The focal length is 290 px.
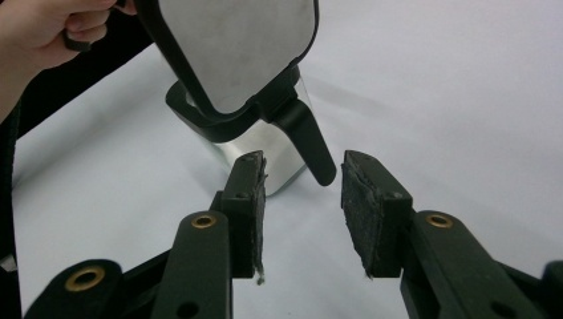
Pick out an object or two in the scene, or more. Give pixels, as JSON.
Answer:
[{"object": "jar", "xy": [268, 156]}]

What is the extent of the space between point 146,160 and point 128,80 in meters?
0.211

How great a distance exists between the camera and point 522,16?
0.239 metres

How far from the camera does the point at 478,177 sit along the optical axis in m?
0.167

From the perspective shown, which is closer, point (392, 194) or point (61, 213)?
point (392, 194)

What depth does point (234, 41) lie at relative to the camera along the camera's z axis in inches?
4.14

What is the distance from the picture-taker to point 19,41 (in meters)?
0.279

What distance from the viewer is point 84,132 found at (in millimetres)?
377

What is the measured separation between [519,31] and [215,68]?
10.12 inches

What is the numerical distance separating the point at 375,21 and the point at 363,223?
0.290m

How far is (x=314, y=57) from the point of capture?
0.997ft

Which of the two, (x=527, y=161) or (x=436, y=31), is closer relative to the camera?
(x=527, y=161)

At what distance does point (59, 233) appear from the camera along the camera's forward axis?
0.266 meters

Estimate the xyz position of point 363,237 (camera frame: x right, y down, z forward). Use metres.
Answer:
(0.024, 0.023, 0.085)

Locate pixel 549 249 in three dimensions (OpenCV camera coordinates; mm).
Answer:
(127, 43, 136)

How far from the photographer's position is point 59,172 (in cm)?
33.6

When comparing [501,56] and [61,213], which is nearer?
[501,56]

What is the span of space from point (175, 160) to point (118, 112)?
166 mm
